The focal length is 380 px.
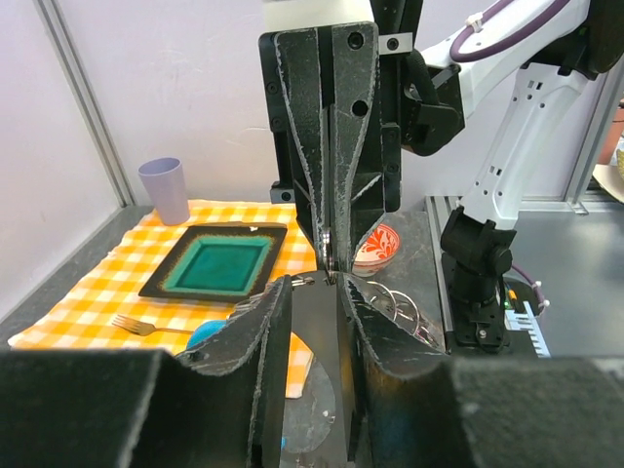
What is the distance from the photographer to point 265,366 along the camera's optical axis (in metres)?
0.09

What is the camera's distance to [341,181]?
16.8 cm

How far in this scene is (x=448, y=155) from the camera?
78.9 centimetres

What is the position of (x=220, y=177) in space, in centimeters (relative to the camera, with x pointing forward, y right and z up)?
(89.8, -22.7, 13.5)

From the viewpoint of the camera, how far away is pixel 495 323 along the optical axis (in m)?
0.53

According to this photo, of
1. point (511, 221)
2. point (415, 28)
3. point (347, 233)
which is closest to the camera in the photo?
point (347, 233)

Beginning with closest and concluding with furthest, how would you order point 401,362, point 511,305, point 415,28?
point 401,362, point 415,28, point 511,305

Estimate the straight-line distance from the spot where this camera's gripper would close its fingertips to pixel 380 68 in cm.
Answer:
13.0

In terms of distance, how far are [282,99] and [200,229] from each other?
610 millimetres

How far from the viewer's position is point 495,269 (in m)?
0.49

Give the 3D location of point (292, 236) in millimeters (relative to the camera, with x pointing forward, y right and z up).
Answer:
(748, -48, -2)

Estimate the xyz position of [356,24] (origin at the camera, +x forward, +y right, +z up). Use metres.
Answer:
(0.176, 0.018, 0.098)

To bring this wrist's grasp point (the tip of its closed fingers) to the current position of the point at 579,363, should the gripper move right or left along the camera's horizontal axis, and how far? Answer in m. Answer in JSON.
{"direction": "right", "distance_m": 0.025}

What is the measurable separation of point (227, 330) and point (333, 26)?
152 millimetres

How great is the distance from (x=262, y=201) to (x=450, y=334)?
1.787ft

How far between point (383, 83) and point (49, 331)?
2.065ft

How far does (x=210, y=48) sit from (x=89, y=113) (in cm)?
31.8

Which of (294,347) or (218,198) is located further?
(218,198)

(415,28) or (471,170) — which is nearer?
(415,28)

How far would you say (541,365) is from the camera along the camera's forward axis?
0.109 feet

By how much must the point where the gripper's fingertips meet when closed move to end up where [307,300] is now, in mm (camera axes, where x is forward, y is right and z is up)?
(6, -2, -8)

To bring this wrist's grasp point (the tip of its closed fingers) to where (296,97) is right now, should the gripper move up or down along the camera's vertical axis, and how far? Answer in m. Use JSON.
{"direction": "up", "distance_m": 0.084}

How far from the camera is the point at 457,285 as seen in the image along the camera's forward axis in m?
0.56

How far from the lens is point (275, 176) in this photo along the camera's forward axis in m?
0.87

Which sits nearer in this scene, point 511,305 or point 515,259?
point 511,305

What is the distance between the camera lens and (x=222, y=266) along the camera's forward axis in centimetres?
67.8
